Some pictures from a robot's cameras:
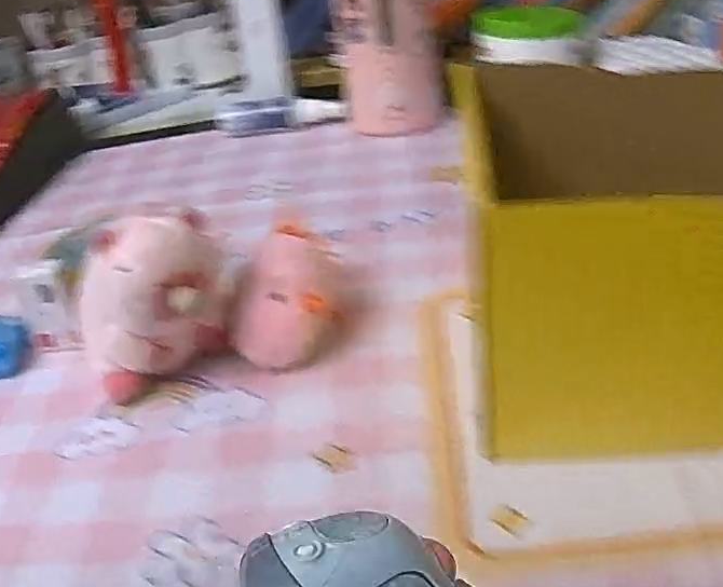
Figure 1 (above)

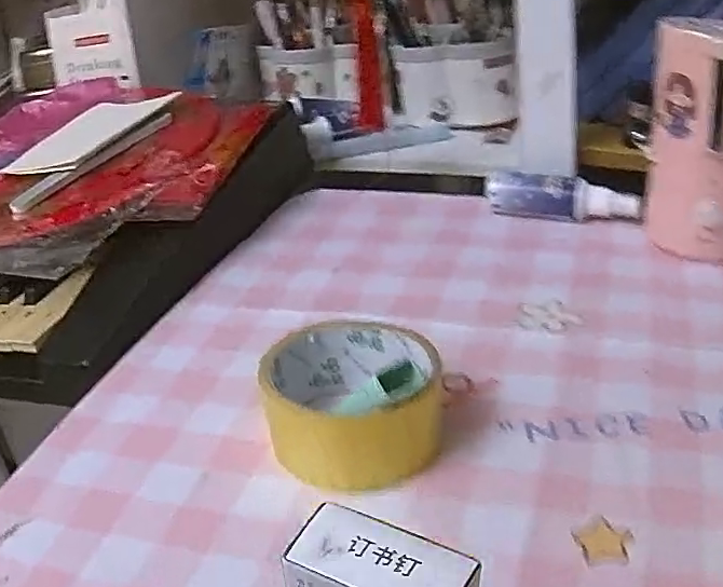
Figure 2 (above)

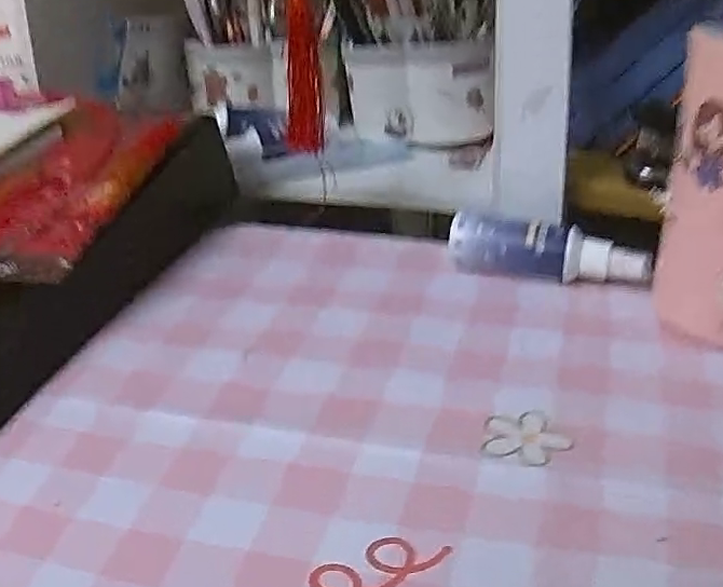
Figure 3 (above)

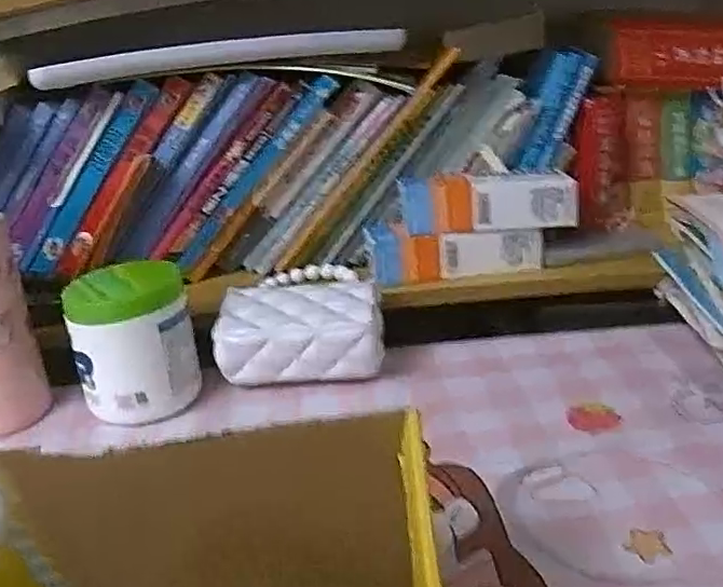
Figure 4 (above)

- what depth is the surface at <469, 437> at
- Roughly 522 mm.
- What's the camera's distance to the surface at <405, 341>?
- The depth is 674 mm.
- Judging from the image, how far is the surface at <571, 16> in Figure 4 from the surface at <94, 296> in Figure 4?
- Best guess: 522 mm.
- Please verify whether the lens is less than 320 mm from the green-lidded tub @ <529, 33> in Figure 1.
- No.
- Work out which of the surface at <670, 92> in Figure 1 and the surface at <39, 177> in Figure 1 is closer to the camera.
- The surface at <670, 92> in Figure 1 is nearer the lens.
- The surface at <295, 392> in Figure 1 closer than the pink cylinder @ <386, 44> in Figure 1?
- Yes.
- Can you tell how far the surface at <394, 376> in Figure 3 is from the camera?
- I'd estimate 393 mm.
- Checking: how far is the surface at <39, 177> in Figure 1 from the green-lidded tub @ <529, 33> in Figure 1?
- Estimated: 470 mm.
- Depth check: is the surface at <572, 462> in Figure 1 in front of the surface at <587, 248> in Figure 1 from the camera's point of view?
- No.
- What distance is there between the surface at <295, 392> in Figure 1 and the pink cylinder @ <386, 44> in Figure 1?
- Looks like 388 mm.
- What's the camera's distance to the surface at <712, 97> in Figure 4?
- 700 mm, roughly.
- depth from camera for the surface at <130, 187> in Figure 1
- It's roughly 695 mm from the lens.
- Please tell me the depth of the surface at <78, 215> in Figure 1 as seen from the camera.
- Depth: 658 mm.
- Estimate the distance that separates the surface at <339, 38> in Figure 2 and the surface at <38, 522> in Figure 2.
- Around 638 mm.
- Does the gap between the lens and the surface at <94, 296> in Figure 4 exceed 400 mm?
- Yes.
